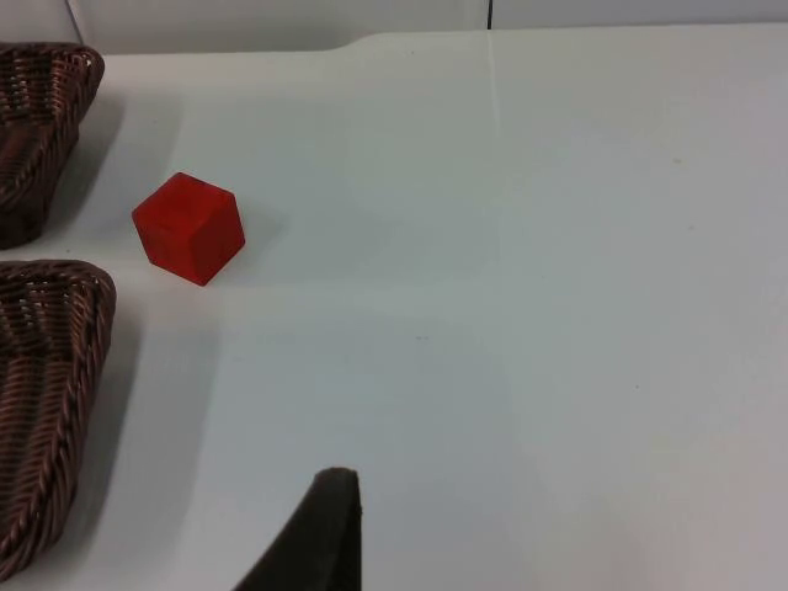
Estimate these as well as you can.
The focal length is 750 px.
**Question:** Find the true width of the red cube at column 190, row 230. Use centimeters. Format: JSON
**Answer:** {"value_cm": 6.6}

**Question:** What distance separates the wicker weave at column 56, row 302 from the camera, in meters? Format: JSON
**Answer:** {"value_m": 0.456}

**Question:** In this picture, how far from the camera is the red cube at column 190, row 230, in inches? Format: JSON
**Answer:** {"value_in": 19.4}

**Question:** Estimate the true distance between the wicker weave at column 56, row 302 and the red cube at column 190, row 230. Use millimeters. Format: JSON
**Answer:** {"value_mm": 93}

